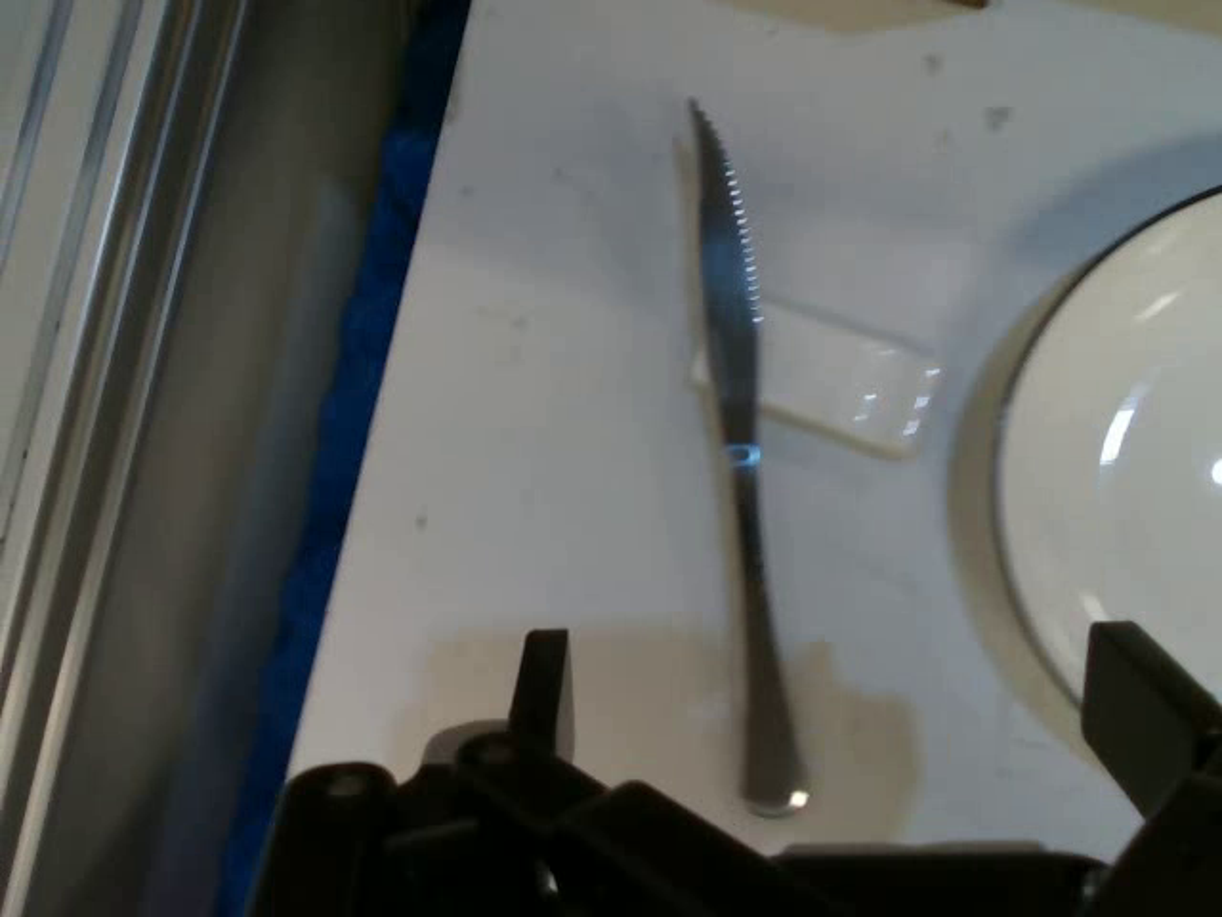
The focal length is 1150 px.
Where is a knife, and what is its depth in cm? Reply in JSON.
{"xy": [741, 438], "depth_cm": 36.6}
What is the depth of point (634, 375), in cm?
38.5
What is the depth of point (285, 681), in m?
0.625
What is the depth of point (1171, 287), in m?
0.333
